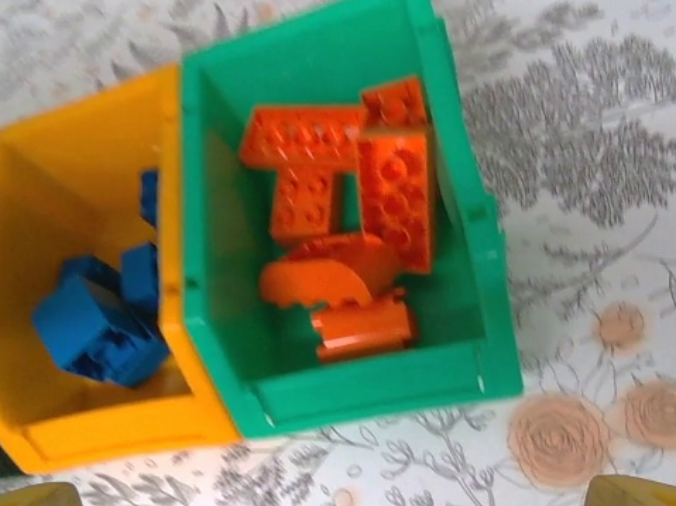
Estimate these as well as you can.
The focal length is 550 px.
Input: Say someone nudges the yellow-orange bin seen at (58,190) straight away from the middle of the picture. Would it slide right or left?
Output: left
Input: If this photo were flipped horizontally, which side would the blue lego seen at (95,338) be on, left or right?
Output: right
